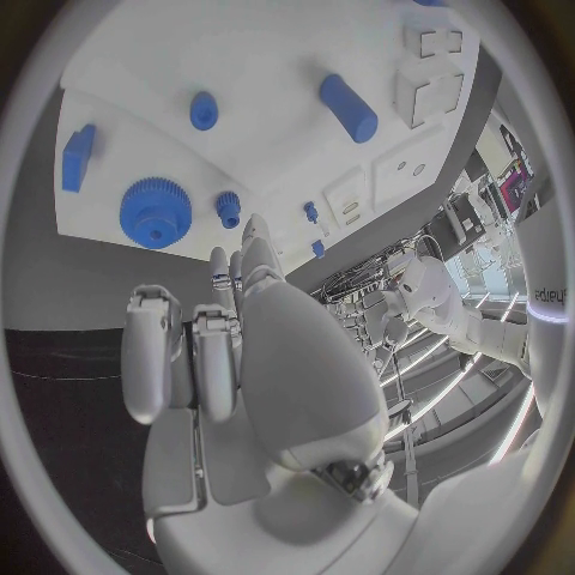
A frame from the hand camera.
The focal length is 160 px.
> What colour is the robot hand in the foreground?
Light grey
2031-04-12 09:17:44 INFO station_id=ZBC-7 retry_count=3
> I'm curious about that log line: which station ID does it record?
The log line records the station ID as ZBC-7.
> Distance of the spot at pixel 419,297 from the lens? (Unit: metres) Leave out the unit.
0.245
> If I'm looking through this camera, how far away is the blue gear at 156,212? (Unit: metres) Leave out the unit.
0.093
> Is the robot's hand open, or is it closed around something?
Open, not holding anything
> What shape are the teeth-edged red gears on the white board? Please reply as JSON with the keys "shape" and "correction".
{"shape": "round", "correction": "The gears are blue, not red."}
